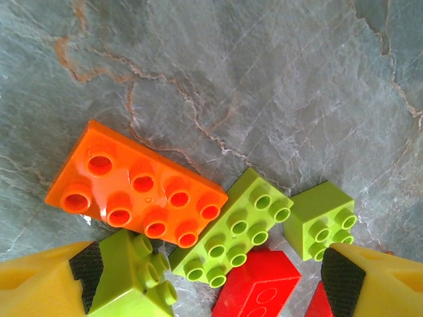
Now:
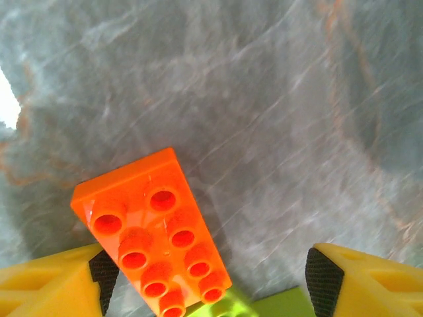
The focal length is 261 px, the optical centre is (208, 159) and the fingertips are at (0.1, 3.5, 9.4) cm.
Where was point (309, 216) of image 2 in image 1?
[332, 105]
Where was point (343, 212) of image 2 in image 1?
[361, 100]
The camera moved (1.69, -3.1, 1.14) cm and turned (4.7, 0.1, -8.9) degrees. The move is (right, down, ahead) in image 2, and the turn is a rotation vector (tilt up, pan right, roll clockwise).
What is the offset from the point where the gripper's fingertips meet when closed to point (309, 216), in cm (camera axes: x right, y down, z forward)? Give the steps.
Same point in image 1: (332, 105)
Lens distortion: small
Corrected for the turn = (332, 105) rotated by (-4.7, -0.1, 8.9) degrees = (335, 146)
Shift in y = 146 - 216 = -70 px
Pixels from centre = 146 - 159 = -13 px
Depth = (focal length × move down - pixels from centre × move ahead) / shift = (261 × (-3.1) - (-13) × 1.14) / (-70) = (-809.1 - (-14.82)) / (-70) = -794.28 / (-70) = 11.3 cm
Right of the camera = (x - centre x) × depth / focal length = (309 - 208) × 11.3 / 261 = 4.4 cm
Down from the camera = (y - centre y) × depth / focal length = (216 - 159) × 11.3 / 261 = 2.5 cm
From the fingertips = (right, down, depth) - fingertips = (4.4, 2.5, 11.3) - (0.1, 3.5, 9.4) = (4.3, -1.0, 1.9) cm
Would closing now pinch that exact spot? no
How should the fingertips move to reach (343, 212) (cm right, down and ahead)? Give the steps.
Same point in image 1: (361, 100)
Lens distortion: small
Corrected for the turn = (361, 100) rotated by (-4.7, -0.1, 8.9) degrees = (364, 146)
Shift in y = 146 - 212 = -66 px
Pixels from centre = 146 - 159 = -13 px
Depth = (focal length × move down - pixels from centre × move ahead) / shift = (261 × (-3.1) - (-13) × 1.14) / (-66) = (-809.1 - (-14.82)) / (-66) = -794.28 / (-66) = 12.0 cm
Right of the camera = (x - centre x) × depth / focal length = (343 - 208) × 12.0 / 261 = 6.2 cm
Down from the camera = (y - centre y) × depth / focal length = (212 - 159) × 12.0 / 261 = 2.4 cm
From the fingertips = (right, down, depth) - fingertips = (6.2, 2.4, 12.0) - (0.1, 3.5, 9.4) = (6.1, -1.1, 2.6) cm
Would closing now pinch that exact spot? no
